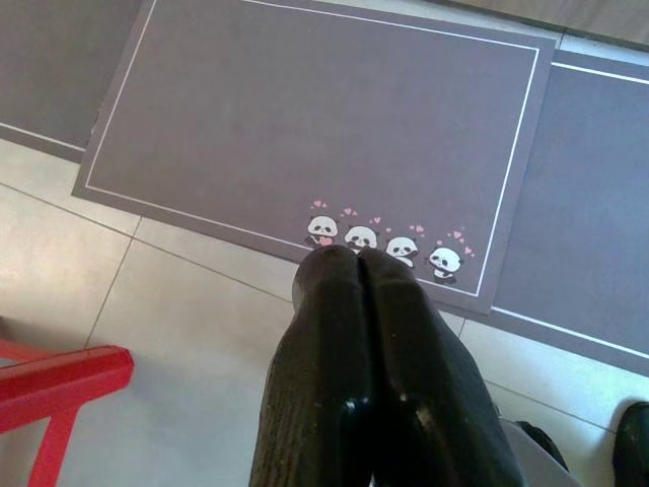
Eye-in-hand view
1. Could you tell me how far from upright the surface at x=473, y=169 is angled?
approximately 89 degrees
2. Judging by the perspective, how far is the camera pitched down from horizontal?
approximately 77 degrees
